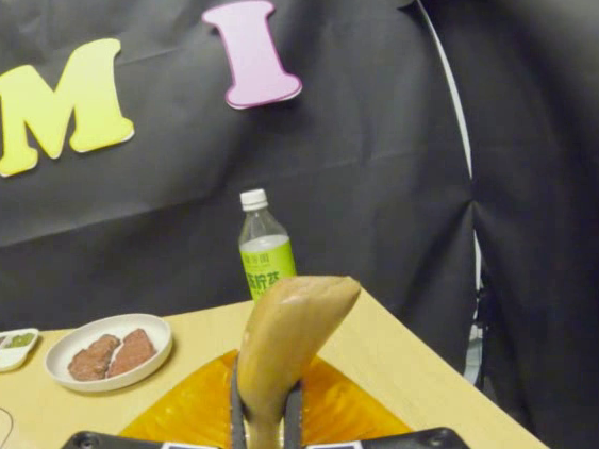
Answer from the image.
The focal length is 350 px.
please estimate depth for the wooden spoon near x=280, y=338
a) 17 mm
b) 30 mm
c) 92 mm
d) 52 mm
c)
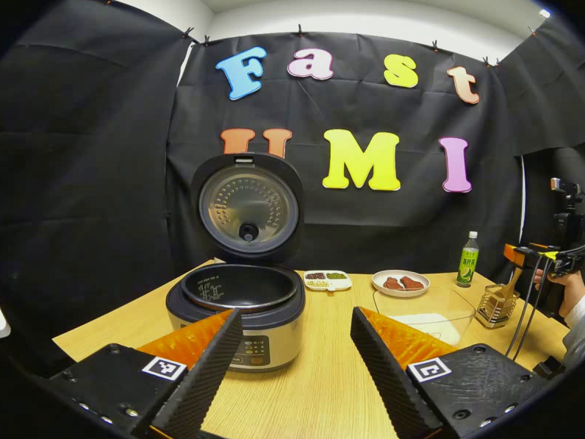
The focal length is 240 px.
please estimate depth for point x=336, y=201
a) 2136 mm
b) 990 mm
b)
